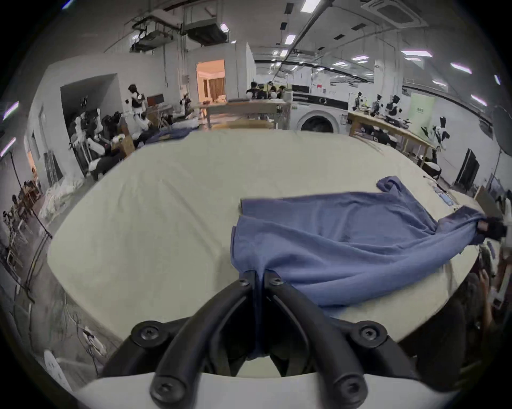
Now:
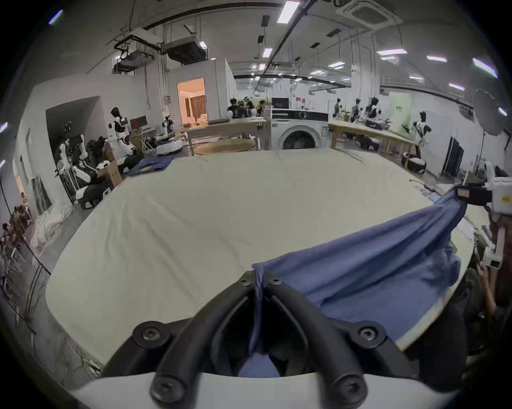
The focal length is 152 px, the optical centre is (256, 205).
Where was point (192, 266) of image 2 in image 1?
[205, 220]
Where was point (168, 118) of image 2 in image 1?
[186, 96]
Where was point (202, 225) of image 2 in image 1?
[219, 185]
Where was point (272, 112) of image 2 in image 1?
[292, 95]
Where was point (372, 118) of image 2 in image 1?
[392, 116]
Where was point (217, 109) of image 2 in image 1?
[236, 91]
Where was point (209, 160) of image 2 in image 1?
[227, 134]
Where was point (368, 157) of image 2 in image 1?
[386, 149]
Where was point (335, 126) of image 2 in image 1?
[354, 116]
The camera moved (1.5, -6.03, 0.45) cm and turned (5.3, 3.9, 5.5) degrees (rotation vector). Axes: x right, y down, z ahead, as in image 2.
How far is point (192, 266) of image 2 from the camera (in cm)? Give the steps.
Same point in image 1: (205, 220)
Lens distortion: too large to triangulate
Estimated depth ≈ 29.0 cm
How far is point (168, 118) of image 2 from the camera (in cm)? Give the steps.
Same point in image 1: (186, 96)
Lens distortion: too large to triangulate
Estimated depth ≈ 281.7 cm
